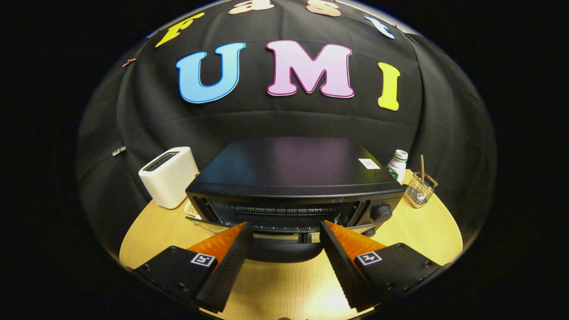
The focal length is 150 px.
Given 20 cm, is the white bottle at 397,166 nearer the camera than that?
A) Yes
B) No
B) No
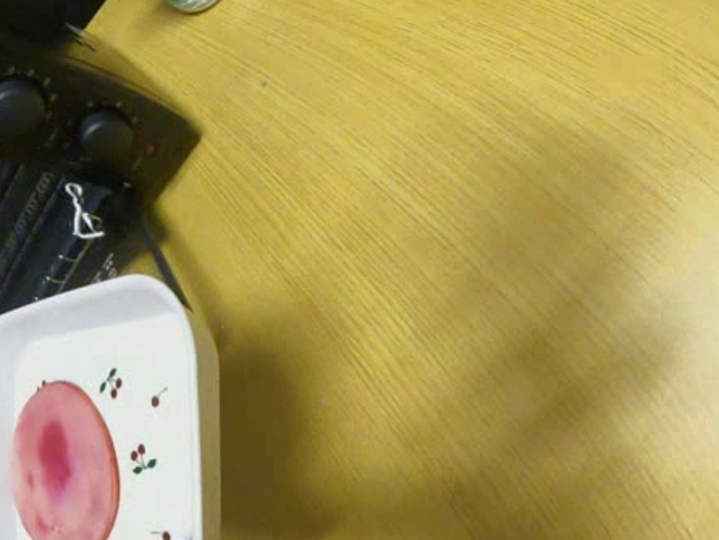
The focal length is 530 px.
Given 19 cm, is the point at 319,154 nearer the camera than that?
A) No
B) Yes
A) No
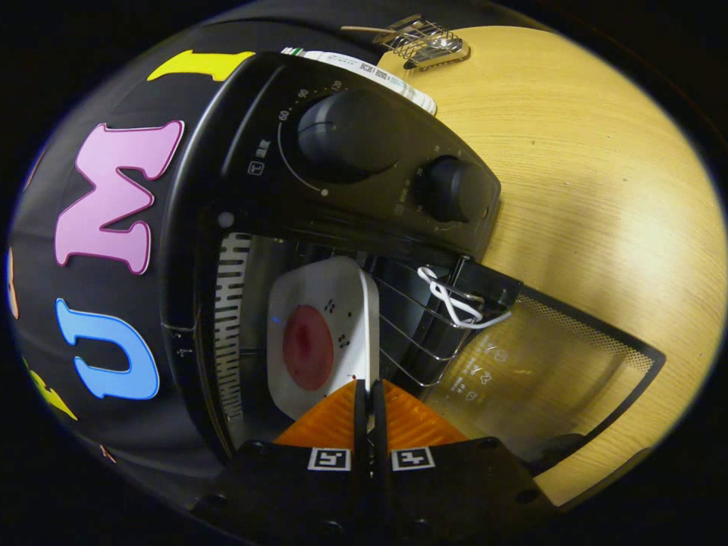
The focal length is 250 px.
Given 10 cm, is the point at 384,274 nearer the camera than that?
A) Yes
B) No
B) No
